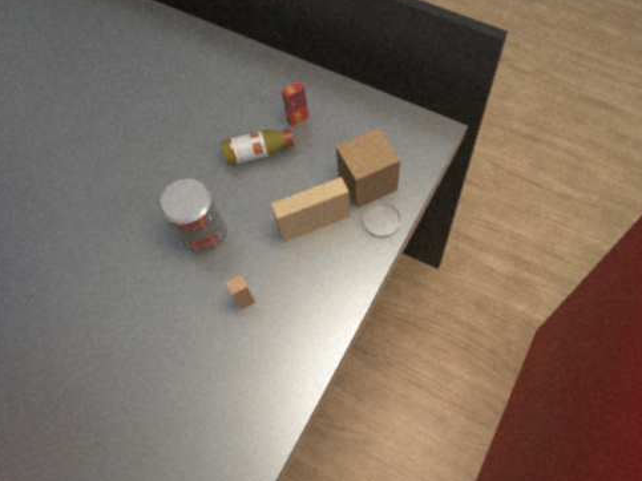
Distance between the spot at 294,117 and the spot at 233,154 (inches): 5 inches
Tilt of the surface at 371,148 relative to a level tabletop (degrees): 0°
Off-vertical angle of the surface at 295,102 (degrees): 0°
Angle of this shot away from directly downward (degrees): 26°
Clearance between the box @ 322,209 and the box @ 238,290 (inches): 4 inches
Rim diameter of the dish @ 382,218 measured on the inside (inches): 2 inches
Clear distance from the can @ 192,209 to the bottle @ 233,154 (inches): 3 inches
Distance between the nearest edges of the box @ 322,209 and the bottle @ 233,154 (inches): 5 inches
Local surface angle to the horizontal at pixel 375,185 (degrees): 90°
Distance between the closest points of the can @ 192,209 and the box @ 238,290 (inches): 4 inches
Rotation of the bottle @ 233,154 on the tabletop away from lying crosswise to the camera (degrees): 14°
